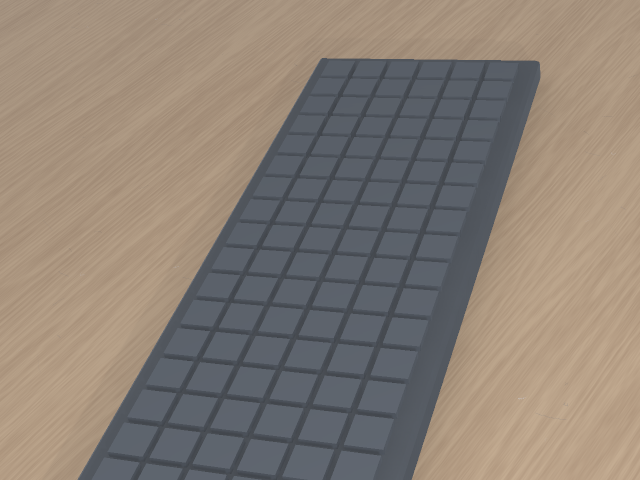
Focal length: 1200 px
I'd like the distance from the camera to the keyboard near (332, 283). I need it in centimetres. Digits only. 54.2
I'd like the distance from the camera to point (190, 471). I need it in centimetres. Digits only. 46.8
I'd like the distance from the camera to point (62, 284). I need it in centimetres. Digits only. 60.4
I'd like the distance from the camera to point (454, 286). I need it in centimetres. Digits only. 53.1
I'd like the distance from the camera to point (627, 213). I need it in centimetres. Digits only. 57.1
I'd like the distance from the camera to point (594, 125). I need it in centimetres. Digits only. 63.2
